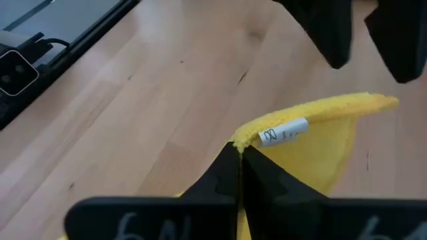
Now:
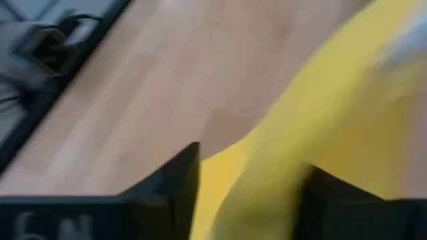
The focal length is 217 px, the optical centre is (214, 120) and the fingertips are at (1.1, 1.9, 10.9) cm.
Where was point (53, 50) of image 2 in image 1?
[17, 70]
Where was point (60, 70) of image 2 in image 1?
[21, 91]
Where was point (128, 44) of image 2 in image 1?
[95, 72]
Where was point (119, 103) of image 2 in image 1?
[75, 131]
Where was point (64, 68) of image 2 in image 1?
[24, 89]
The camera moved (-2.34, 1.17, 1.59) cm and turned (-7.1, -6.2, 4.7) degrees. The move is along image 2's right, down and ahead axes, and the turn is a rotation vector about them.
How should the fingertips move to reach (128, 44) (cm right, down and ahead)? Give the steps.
Same point in image 1: (95, 72)
Lens distortion: small
Corrected for the turn = (95, 72) rotated by (7.1, 6.2, -4.7) degrees = (116, 55)
Parallax in x = 116 - 128 = -12 px
Pixels from centre = 116 - 214 = -98 px
Depth = (focal length * move right - pixels from centre * move ahead) / parallax = (217 * (-2.34) - (-98) * 1.59) / (-12) = (-507.78 - (-155.82)) / (-12) = -351.96 / (-12) = 29.3 cm
Right of the camera ~ -11.7 cm
Down from the camera ~ -10.4 cm
Offset = (right, down, depth) - fingertips = (-11.7, -10.4, 29.3) - (1.1, 1.9, 10.9) = (-12.8, -12.3, 18.4) cm
Between the fingers? no
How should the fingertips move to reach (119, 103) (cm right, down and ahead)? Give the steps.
Same point in image 1: (75, 131)
Lens distortion: small, but the point shifts too little to triangulate reliably
Estimated depth ~ 25.3 cm
Right of the camera = (x - centre x) * depth / focal length = (119 - 214) * 25.3 / 217 = -11.1 cm
Down from the camera = (y - centre y) * depth / focal length = (103 - 120) * 25.3 / 217 = -2.0 cm
Offset = (right, down, depth) - fingertips = (-11.1, -2.0, 25.3) - (1.1, 1.9, 10.9) = (-12.2, -3.9, 14.4) cm
Between the fingers? no
